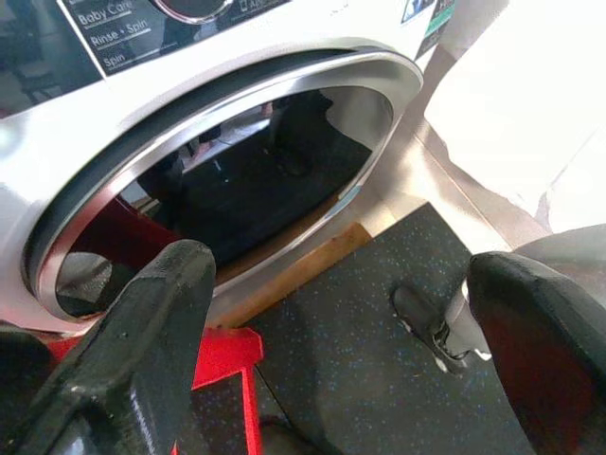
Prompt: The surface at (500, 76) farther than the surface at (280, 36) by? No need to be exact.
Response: 17 centimeters.

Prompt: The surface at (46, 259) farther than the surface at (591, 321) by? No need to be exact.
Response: 18 centimeters.

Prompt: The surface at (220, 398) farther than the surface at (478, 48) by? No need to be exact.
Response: 21 centimeters.

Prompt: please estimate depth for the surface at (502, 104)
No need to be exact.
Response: 42 centimeters.

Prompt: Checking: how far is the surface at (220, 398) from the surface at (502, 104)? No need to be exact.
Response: 58 centimeters.

